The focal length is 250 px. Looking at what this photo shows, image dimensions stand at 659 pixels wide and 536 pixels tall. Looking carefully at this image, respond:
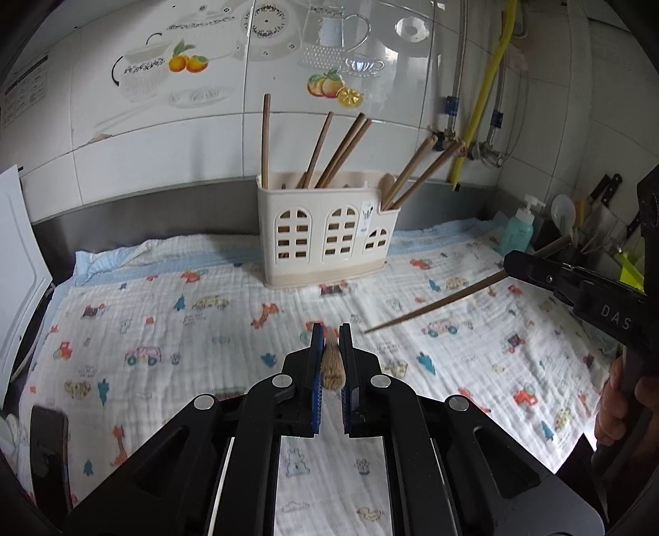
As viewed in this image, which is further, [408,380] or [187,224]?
[187,224]

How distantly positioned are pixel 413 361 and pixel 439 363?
34mm

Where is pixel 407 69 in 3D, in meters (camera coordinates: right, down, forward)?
(0.139, -0.364, 0.348)

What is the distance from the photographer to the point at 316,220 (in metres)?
0.30

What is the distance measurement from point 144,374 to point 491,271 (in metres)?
0.58

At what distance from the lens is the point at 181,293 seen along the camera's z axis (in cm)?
30.8

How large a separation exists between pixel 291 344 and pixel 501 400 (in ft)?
0.85

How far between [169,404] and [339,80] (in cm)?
49.8

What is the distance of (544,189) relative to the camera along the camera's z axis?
44.5 centimetres

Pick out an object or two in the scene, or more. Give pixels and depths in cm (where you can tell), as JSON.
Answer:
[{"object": "cream utensil holder", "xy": [328, 243], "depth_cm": 32.6}, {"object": "cloth", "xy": [165, 330], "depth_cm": 25.5}, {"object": "dark phone", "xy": [50, 450]}]

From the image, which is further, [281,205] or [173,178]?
[173,178]

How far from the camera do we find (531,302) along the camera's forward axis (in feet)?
1.20

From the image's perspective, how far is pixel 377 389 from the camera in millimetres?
69

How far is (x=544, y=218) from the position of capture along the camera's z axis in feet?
1.48

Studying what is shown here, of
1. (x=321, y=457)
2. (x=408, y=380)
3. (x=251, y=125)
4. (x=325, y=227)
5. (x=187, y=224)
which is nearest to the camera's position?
(x=321, y=457)

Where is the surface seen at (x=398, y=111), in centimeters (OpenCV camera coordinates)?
(12.4, -29.0, 39.9)

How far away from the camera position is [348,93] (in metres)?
0.36

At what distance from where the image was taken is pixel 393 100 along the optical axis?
38.3 cm
